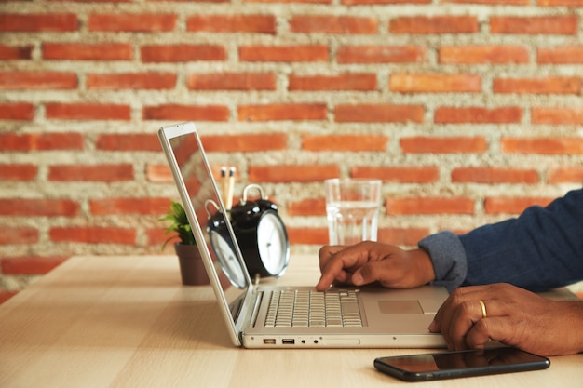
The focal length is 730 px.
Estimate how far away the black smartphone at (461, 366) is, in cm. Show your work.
Opposite edges: (378, 371), (544, 357)
Actual span across the line of sight ≈ 18.7 cm
Span in the image = √((544 - 378)² + (371 - 357)²) = 167 px
Depth = focal length × actual span / span in the image = 730 × 18.7 / 167 = 81.7 cm
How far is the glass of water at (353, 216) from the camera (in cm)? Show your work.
Opposite edges: (352, 179), (352, 244)
Actual span across the line of sight ≈ 12.9 cm
Span in the image = 244 - 179 = 65 px
Depth = focal length × actual span / span in the image = 730 × 12.9 / 65 = 144.9 cm
